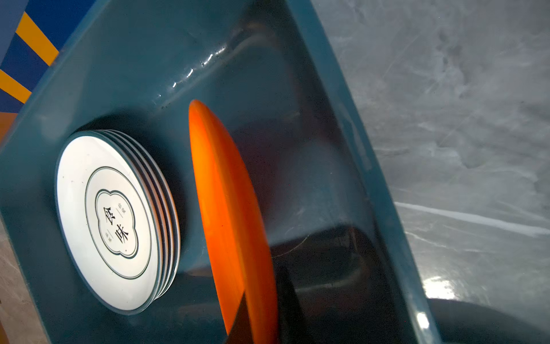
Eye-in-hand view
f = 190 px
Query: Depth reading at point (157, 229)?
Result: 16.2 centimeters
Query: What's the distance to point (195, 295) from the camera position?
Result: 21.1 centimeters
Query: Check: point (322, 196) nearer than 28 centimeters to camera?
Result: yes
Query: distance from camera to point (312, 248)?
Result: 15.3 centimeters
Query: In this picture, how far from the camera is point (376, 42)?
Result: 12.5 centimeters
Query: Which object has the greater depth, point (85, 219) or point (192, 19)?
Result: point (85, 219)
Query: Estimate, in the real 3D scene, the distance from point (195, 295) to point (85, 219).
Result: 16.0 centimeters
